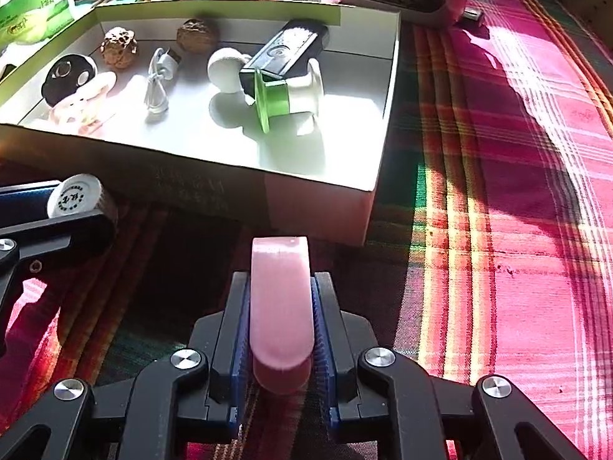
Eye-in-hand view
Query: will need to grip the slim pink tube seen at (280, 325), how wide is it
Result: Roughly 1.7 cm.
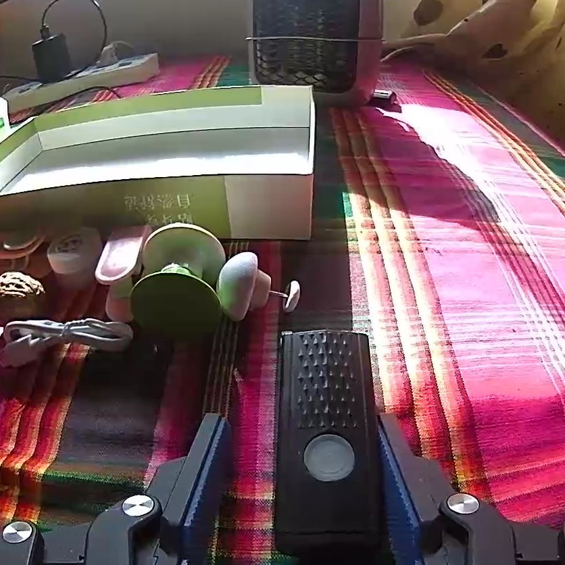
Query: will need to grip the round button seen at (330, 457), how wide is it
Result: Roughly 1.3 cm.
